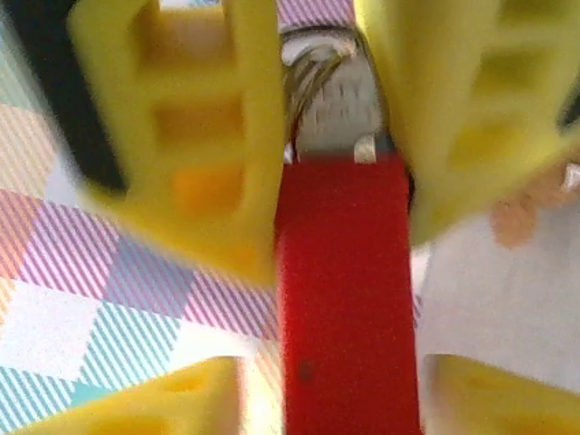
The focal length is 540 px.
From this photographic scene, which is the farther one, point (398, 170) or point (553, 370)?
point (553, 370)

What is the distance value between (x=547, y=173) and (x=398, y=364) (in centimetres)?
28.0

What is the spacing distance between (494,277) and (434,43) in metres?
0.418

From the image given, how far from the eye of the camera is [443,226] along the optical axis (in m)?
0.087

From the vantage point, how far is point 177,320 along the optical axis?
600 mm

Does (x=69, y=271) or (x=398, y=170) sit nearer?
(x=398, y=170)

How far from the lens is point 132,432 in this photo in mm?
75

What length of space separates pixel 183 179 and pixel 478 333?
43.0cm

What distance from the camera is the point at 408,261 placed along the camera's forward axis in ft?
0.250

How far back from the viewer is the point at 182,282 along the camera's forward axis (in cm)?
60.1

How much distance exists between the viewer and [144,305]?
0.599 metres

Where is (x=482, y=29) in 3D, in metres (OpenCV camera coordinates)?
(0.022, -0.021, 0.058)

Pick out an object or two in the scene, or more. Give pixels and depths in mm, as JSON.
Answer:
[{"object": "red padlock", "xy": [349, 318], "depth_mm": 76}]

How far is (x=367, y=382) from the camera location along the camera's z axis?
0.075 meters

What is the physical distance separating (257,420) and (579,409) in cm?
57.4

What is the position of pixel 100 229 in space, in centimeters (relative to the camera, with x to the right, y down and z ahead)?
(-20.3, 1.2, 59.5)

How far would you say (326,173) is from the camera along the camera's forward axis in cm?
7.8
